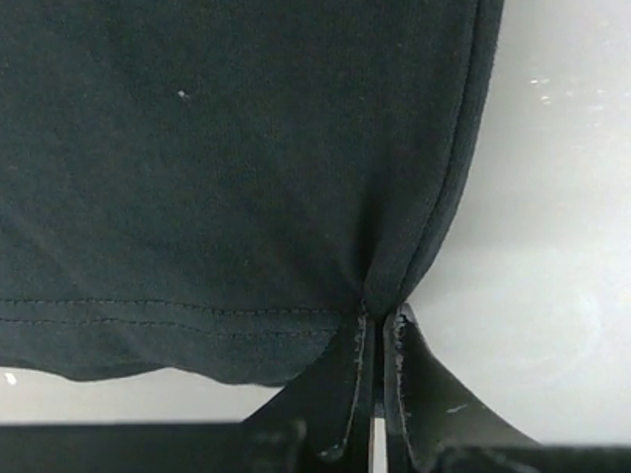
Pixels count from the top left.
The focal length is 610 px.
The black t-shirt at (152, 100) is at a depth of 12.4 cm.
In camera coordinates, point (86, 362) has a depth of 17.3 cm.
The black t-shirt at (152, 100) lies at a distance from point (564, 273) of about 9.7 cm.
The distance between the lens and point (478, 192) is 12.5 cm.
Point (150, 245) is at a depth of 14.6 cm.
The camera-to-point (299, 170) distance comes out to 12.8 cm.
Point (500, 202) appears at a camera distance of 12.6 cm.
